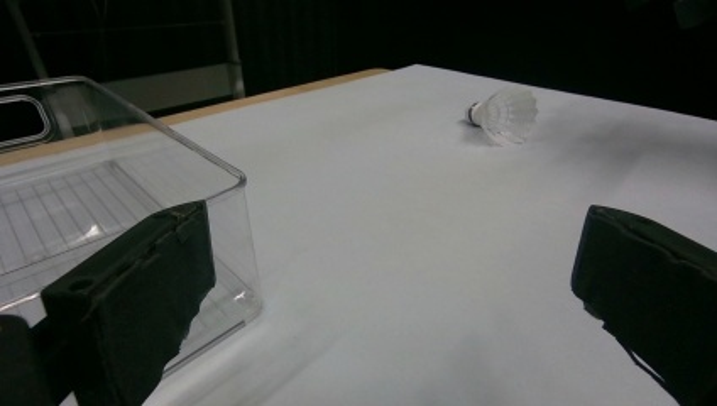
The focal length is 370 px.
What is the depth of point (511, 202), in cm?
29.2
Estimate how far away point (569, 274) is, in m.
0.22
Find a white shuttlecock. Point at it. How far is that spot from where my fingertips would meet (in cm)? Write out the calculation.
Where the fingertips would meet: at (391, 224), depth ≈ 11.2 cm
White shuttlecock: at (504, 114), depth ≈ 39.7 cm
Forward = object depth − fingertip depth = 39.7 − 11.2 = 28.5 cm
Right of the fingertips ≈ 15.1 cm
Down from the fingertips ≈ -10.3 cm
Total distance = √(forward² + right² + down²) = √(28.5² + 15.1² + (-10.3)²) = 33.9 cm
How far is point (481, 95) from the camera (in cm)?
54.6
